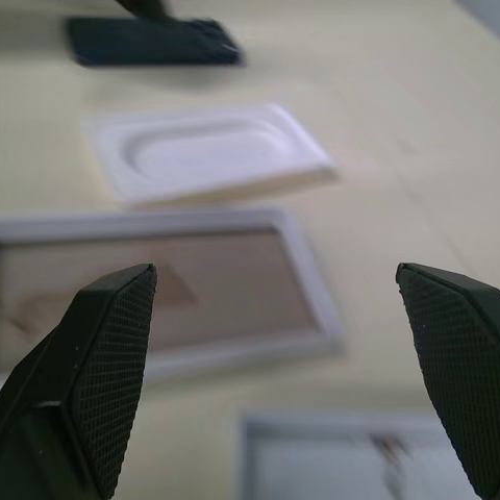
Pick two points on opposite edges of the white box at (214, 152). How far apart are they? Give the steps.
Real span ≈ 17.1 cm
Edges: (100, 161), (319, 144)
Apparent span = √((319 - 100)² + (161 - 144)²) = 220 px
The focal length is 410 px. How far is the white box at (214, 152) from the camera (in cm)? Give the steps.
Depth = focal length × real span / apparent span = 410 × 17.1 / 220 = 31.9 cm
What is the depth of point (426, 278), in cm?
8.9
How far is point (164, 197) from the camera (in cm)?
27.2
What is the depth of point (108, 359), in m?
0.069
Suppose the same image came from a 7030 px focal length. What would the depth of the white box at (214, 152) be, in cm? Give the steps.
Depth = focal length × real span / apparent span = 7030 × 17.1 / 220 = 546.4 cm
